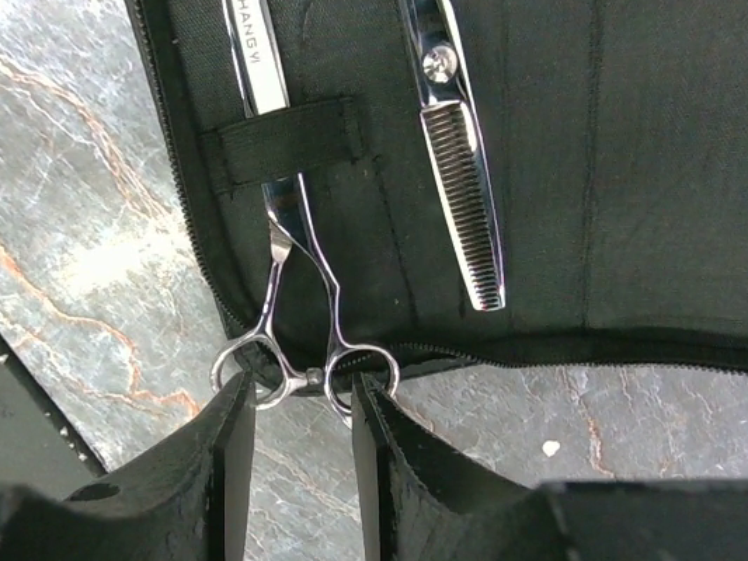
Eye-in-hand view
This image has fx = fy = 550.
Q1. If the image were mistakenly rotated 180 degrees, which side of centre would the black case at (618, 82) land on, left or right?
a. left
b. right
A1. a

Q2. Suppose a camera move to centre the black case at (618, 82) is too small. Which side of centre will the black case at (618, 82) still be on, right or left?
a. right
b. left
A2. a

